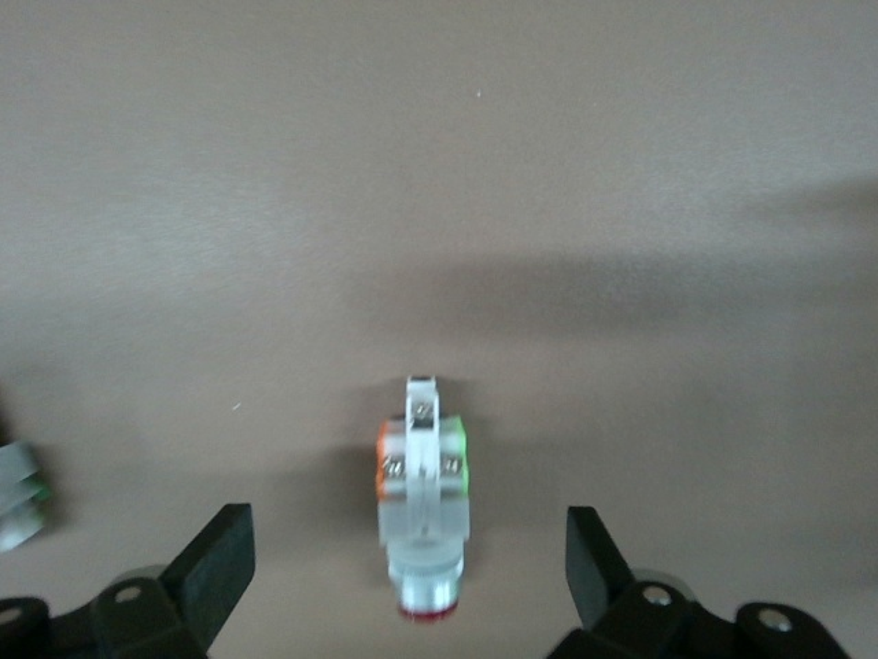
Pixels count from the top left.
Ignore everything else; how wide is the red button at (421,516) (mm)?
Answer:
Around 30 millimetres.
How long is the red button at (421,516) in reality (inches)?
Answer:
Around 3.3 inches.
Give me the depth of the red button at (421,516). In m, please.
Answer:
Around 0.174 metres.
